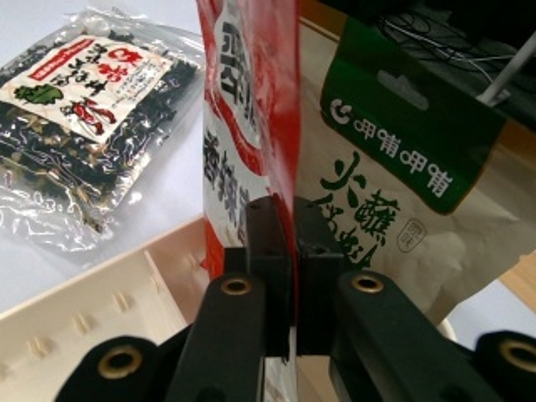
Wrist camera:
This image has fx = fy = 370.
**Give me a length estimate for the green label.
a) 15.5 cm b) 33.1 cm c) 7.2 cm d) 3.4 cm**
c

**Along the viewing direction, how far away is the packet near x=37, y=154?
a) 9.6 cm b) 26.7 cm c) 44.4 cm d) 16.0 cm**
b

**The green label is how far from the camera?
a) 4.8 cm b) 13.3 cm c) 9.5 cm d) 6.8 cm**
b

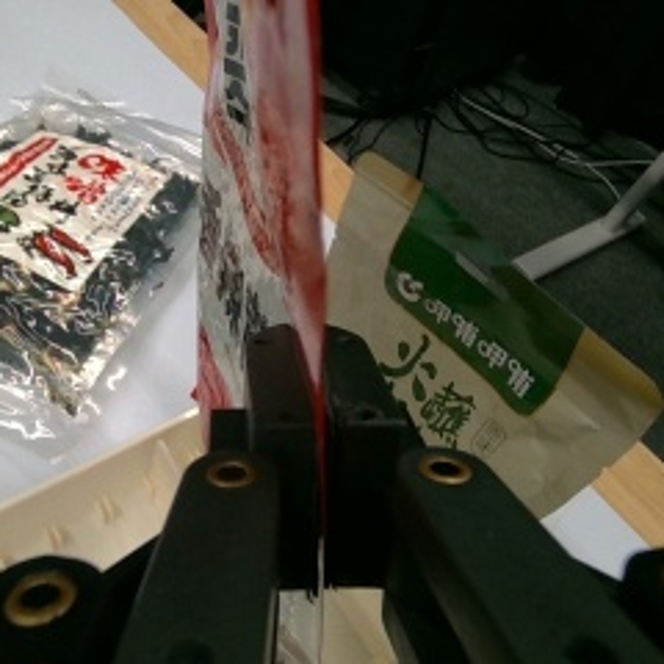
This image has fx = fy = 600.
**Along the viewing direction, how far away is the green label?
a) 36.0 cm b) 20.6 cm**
b

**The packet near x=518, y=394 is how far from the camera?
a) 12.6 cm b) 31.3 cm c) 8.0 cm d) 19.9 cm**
d

